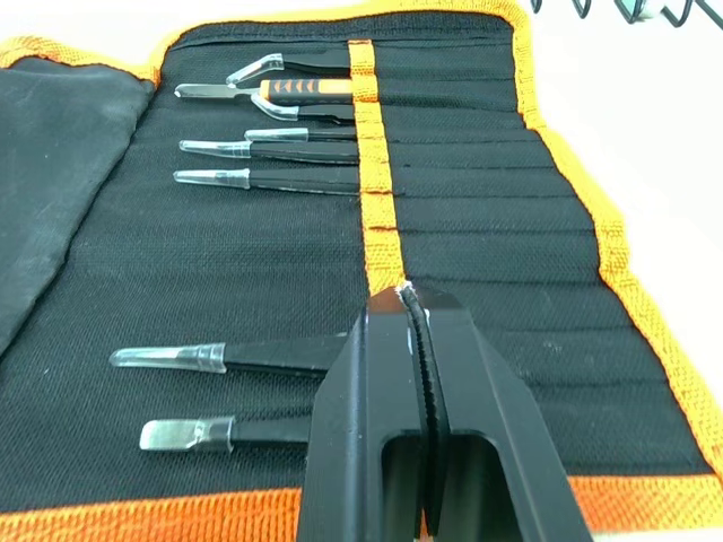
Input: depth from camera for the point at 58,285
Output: about 4.6 inches
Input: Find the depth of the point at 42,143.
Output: about 5.9 inches
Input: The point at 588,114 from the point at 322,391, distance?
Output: about 6.3 inches
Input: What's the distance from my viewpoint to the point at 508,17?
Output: about 8.1 inches
